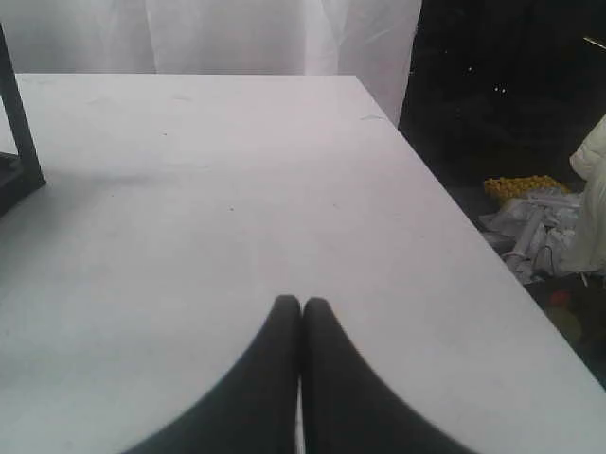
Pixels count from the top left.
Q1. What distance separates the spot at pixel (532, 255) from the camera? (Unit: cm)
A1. It's about 122.7 centimeters away.

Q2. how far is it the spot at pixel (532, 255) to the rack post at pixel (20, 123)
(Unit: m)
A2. I'd say 1.192 meters.

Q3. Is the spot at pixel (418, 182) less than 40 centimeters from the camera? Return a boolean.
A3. False

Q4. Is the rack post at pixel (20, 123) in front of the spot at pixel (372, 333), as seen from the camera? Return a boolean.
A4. False

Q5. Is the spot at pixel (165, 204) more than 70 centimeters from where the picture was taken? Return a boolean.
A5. False

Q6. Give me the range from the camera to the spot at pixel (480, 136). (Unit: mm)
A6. 1750 millimeters, roughly.

